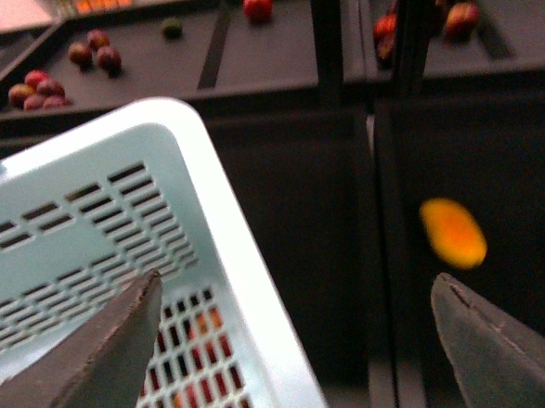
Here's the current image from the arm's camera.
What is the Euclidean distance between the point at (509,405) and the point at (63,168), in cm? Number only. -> 23.5
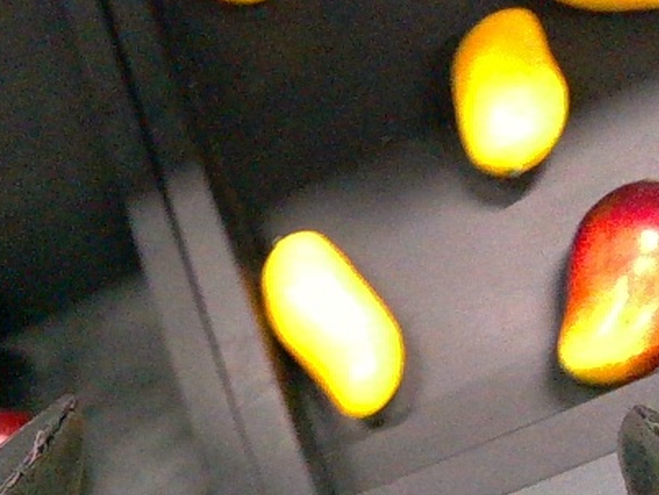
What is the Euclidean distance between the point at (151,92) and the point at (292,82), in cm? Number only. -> 10.5
